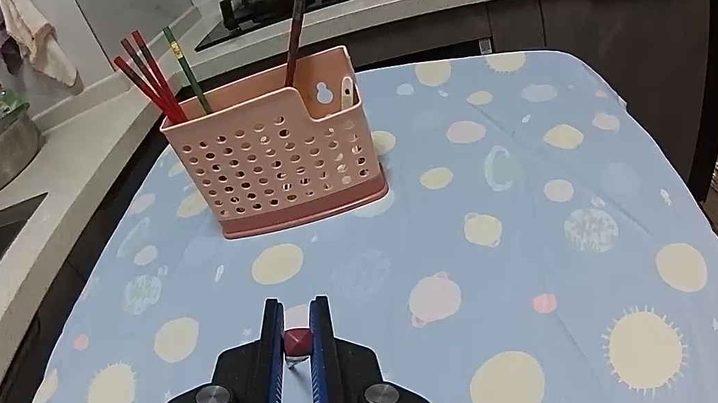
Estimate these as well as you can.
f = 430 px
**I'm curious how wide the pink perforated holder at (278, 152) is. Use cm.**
about 17.8 centimeters

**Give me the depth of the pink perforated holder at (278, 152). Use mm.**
about 391 millimeters

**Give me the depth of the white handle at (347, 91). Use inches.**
about 16.2 inches

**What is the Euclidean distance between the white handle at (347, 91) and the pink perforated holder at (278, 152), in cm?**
about 9.4 centimeters

